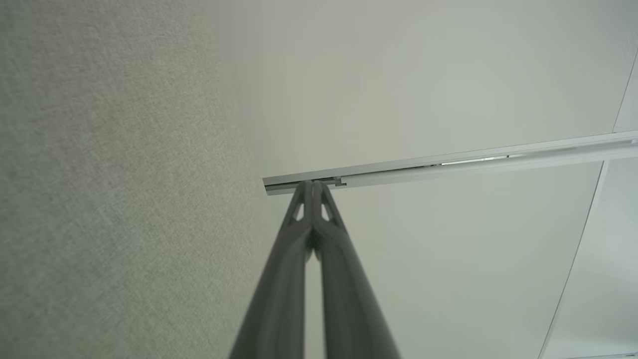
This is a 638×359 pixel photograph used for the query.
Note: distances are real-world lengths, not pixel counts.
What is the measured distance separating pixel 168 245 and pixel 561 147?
950 mm

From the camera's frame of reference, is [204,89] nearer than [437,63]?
Yes

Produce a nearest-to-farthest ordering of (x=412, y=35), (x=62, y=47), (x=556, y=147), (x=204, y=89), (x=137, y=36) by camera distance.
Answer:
(x=62, y=47), (x=137, y=36), (x=204, y=89), (x=412, y=35), (x=556, y=147)

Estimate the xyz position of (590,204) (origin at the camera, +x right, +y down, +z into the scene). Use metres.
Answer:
(0.828, 0.106, 0.704)

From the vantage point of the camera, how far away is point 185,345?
194 mm

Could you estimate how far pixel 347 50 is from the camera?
60.2 centimetres

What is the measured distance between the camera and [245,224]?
0.331 metres

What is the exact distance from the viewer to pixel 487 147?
70.1cm

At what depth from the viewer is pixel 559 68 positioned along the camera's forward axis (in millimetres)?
598

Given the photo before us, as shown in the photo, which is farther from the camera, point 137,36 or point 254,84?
point 254,84

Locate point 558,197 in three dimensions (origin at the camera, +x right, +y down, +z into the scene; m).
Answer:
(0.735, 0.084, 0.722)

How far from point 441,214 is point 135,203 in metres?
0.822

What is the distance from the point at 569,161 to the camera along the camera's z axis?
675 millimetres

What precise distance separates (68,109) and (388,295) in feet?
3.402

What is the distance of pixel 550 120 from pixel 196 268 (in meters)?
0.895

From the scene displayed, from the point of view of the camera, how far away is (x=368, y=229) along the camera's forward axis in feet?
2.742

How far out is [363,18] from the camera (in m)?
0.573

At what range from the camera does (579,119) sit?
2.101ft

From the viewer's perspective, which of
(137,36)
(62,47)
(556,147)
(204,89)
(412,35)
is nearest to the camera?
(62,47)

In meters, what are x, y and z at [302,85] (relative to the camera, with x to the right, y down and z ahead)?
(-0.043, -0.224, 0.641)

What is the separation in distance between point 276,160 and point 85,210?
0.612m

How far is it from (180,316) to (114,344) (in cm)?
5.6

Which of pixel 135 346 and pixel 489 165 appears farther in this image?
pixel 489 165
